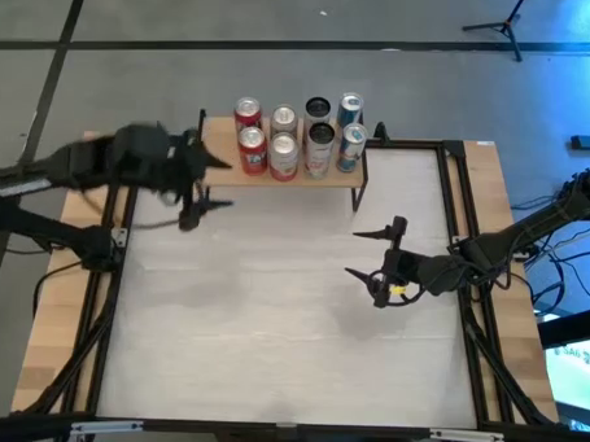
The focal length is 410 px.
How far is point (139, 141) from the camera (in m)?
0.595
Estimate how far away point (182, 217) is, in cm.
69.8
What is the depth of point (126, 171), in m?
0.649
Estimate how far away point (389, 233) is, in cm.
80.6
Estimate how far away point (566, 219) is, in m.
0.701
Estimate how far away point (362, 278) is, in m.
0.825
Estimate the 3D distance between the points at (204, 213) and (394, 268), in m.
0.348
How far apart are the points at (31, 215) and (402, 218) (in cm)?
71.3
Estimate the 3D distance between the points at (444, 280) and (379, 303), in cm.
14.8
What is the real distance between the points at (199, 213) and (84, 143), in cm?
20.3
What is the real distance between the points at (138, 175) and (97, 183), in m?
0.061
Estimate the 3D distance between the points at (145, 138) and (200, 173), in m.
0.100
